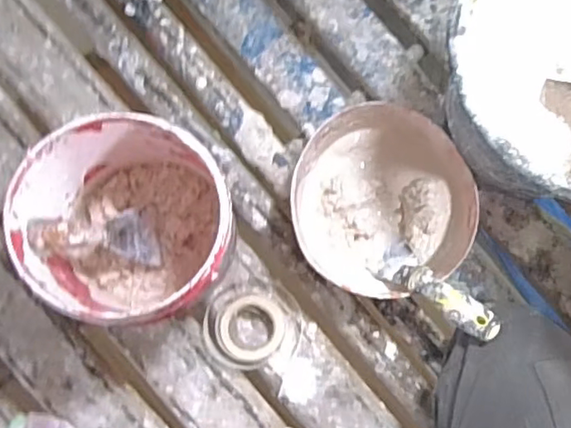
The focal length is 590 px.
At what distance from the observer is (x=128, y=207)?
0.70 metres

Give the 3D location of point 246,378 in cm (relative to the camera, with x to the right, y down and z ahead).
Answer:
(-4.1, 18.8, 69.3)

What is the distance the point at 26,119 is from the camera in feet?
2.44

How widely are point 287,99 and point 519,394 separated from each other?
420 mm

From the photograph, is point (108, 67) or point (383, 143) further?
point (108, 67)

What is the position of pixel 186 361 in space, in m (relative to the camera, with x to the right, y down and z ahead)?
(-0.107, 0.165, 0.695)

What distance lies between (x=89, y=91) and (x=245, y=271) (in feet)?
0.90

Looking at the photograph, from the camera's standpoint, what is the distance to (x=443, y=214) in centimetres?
66.9

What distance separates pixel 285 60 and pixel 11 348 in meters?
0.44

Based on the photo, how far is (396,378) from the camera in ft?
2.21

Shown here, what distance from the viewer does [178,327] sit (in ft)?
2.30

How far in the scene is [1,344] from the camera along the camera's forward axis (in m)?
0.69

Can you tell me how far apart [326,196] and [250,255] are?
12.0 centimetres

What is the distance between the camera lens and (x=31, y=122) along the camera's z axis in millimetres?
744

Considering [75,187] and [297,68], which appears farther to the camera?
[297,68]

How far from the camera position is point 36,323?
70.6 cm

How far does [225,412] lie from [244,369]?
5.1 cm

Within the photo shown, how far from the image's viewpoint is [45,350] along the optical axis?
0.70 metres

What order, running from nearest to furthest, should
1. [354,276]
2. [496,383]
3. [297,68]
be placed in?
[496,383] < [354,276] < [297,68]

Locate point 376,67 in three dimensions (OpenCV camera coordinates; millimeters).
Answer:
(113, -179, 715)

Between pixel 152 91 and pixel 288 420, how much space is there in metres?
0.41

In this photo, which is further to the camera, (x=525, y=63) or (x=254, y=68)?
(x=254, y=68)

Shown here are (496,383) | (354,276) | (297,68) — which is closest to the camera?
(496,383)
